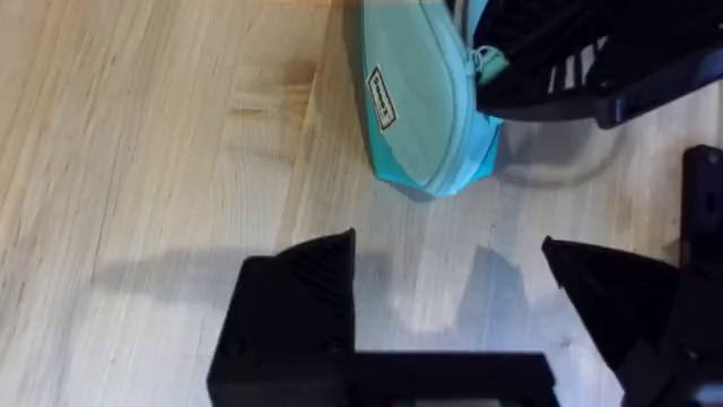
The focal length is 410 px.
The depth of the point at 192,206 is 24.5cm.
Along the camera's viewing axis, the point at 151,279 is 23.5cm out.
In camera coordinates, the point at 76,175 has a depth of 23.5cm.
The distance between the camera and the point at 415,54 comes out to 21.5cm.
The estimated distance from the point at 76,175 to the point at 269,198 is 10.9cm.
